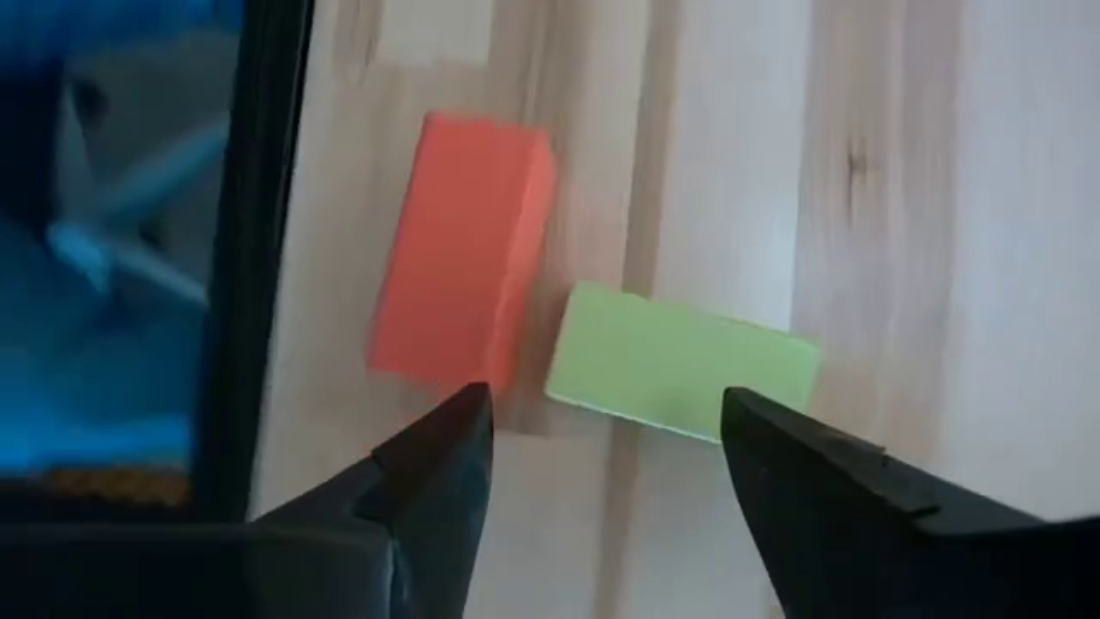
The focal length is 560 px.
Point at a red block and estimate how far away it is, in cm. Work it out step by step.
Pixel: (461, 250)
Opposite edges: (434, 386), (498, 122)
Apparent size = √((498 − 434)² + (386 − 122)²) = 272 px
Real size ≈ 6.0 cm
Depth = focal length × real size ÷ apparent size = 560 × 6.0 ÷ 272 = 12.4 cm
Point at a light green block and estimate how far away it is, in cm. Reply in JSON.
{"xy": [679, 365], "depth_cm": 12.9}
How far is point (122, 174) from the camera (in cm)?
16.6
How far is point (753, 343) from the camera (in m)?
0.127
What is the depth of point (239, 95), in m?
0.163
